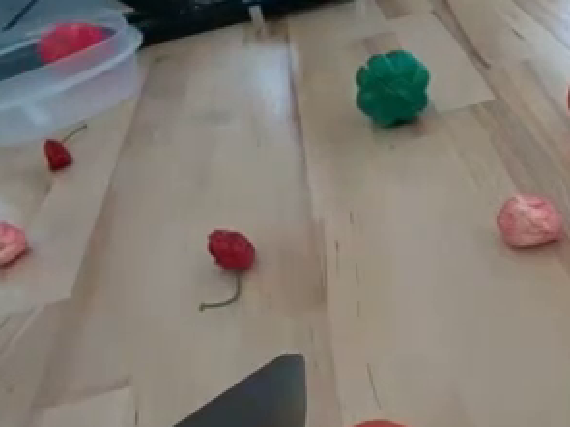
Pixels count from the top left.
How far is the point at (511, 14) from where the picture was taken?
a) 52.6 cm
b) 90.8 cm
a
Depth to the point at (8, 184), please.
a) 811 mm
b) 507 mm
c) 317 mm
b
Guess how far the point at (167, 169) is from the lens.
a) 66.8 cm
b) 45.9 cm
b
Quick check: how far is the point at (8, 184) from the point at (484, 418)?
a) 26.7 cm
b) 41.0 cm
b
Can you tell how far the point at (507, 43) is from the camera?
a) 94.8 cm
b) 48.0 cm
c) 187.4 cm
b
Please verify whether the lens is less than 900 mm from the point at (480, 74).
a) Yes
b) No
a
